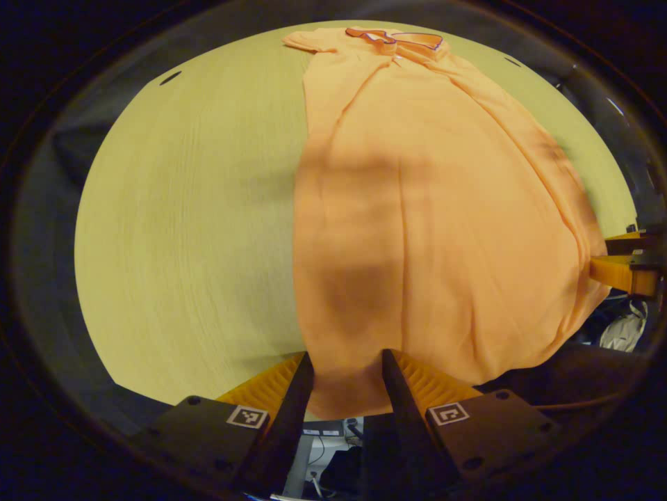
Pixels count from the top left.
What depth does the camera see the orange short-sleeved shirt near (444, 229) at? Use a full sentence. Along the camera's viewing axis, the orange short-sleeved shirt near (444, 229) is 138 millimetres out.
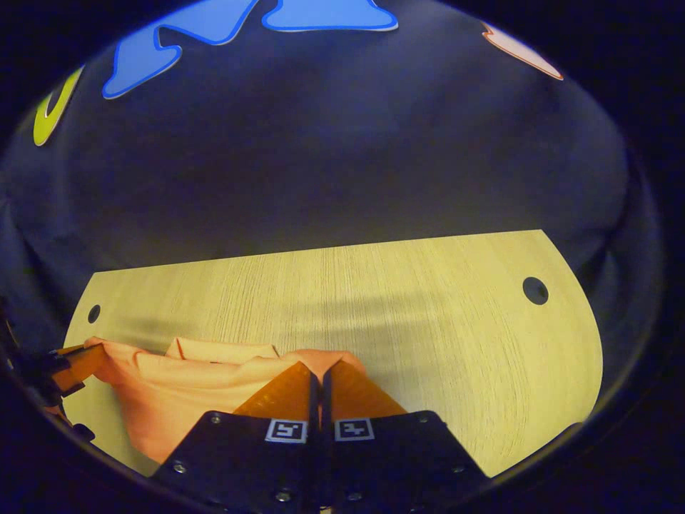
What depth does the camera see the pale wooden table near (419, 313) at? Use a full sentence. Along the camera's viewing axis, the pale wooden table near (419, 313) is 277 millimetres out.
